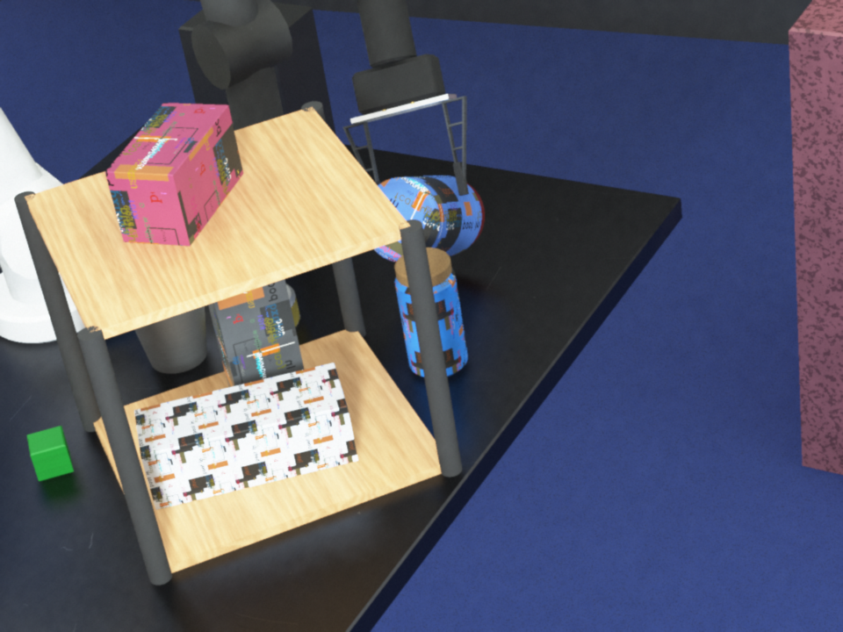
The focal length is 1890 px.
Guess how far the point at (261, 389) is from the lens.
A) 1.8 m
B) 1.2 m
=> A
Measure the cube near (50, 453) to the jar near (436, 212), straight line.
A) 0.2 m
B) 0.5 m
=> B
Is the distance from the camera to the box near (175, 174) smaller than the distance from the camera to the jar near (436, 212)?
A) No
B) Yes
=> B
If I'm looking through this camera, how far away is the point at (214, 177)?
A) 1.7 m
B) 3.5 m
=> A
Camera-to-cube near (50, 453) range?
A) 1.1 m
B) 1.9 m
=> B
